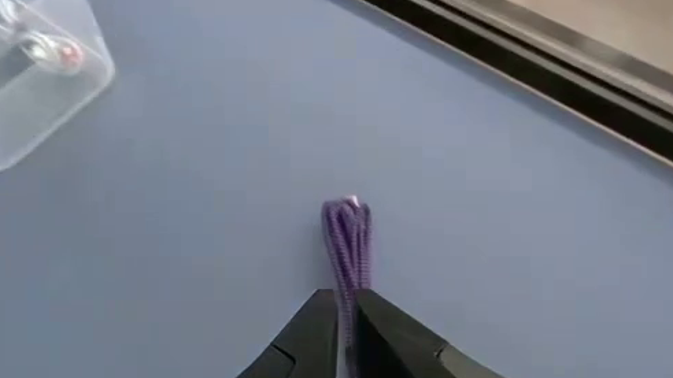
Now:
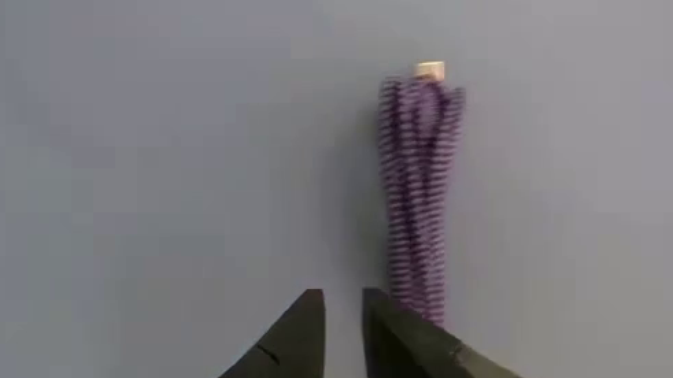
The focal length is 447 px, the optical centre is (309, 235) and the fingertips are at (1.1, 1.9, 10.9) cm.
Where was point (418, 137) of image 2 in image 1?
[348, 229]
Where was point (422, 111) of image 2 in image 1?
[347, 217]
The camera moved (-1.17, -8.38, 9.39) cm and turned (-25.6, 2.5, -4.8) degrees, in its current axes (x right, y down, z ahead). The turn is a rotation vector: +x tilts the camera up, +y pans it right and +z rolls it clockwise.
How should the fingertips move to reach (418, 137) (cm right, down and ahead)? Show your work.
In image 1: (348, 229)
Lens distortion: small
Without the rotation = (348, 229) rotated by (25.6, -2.5, 4.8) degrees = (341, 17)
Parallax in y = 17 - 137 = -120 px
Pixels from centre = 17 - 235 = -218 px
Depth = (focal length * move down - pixels from centre * move ahead) / parallax = (447 * (-8.38) - (-218) * 9.39) / (-120) = (-3745.86 - (-2047.02)) / (-120) = -1698.84 / (-120) = 14.2 cm
Right of the camera = (x - centre x) * depth / focal length = (418 - 309) * 14.2 / 447 = 3.5 cm
Down from the camera = (y - centre y) * depth / focal length = (137 - 235) * 14.2 / 447 = -3.1 cm
Offset = (right, down, depth) - fingertips = (3.5, -3.1, 14.2) - (1.1, 1.9, 10.9) = (2.4, -5.0, 3.3) cm
Between the fingers? no
